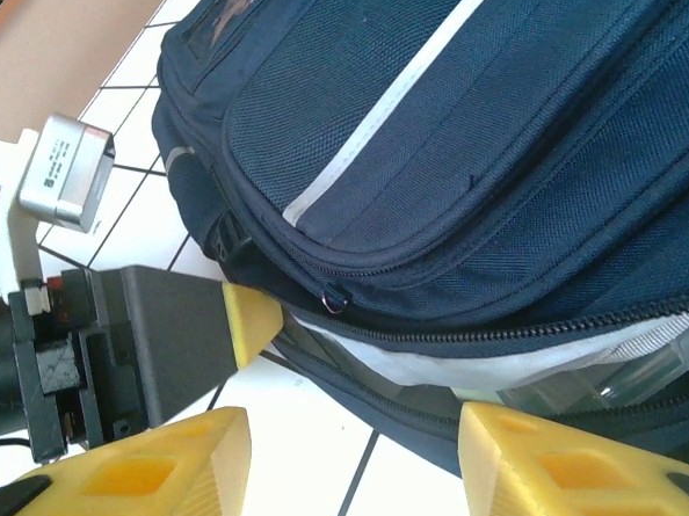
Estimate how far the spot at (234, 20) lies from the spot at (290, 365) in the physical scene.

21.7 centimetres

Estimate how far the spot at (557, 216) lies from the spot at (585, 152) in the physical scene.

1.9 centimetres

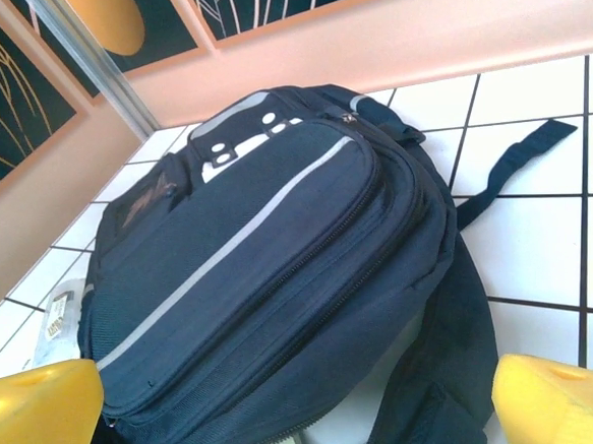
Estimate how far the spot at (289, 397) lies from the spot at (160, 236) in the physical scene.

18.8 centimetres

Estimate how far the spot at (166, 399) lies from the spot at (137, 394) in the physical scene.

2.0 centimetres

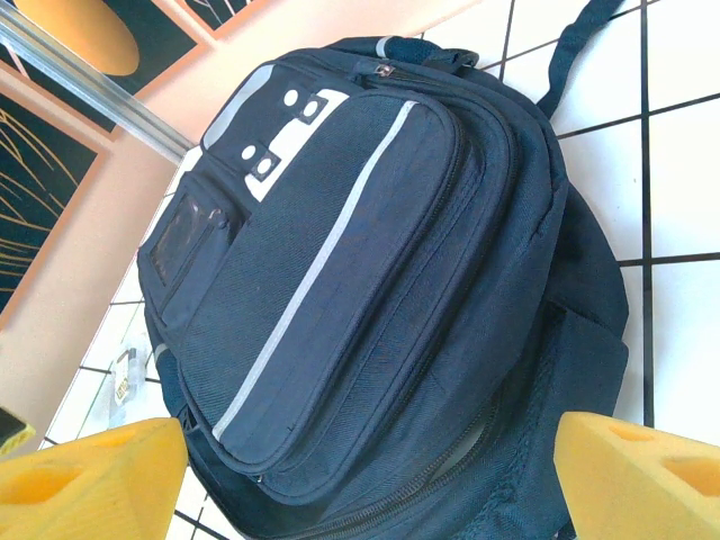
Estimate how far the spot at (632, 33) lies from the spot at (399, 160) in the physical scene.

20.3 centimetres

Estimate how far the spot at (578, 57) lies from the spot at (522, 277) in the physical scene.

22.3 centimetres

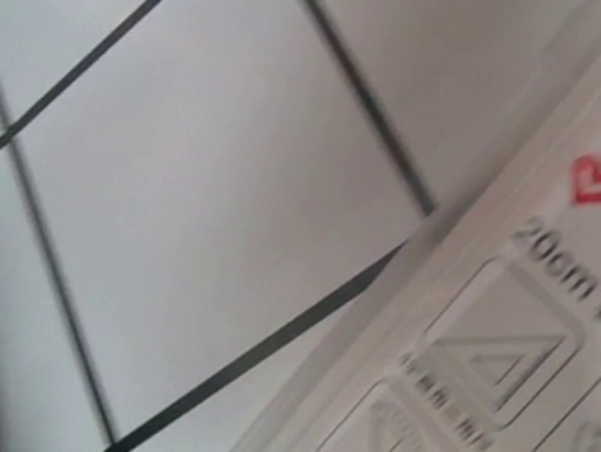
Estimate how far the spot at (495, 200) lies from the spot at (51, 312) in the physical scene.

12.6 centimetres

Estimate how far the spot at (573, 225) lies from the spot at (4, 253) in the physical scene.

16.1 centimetres

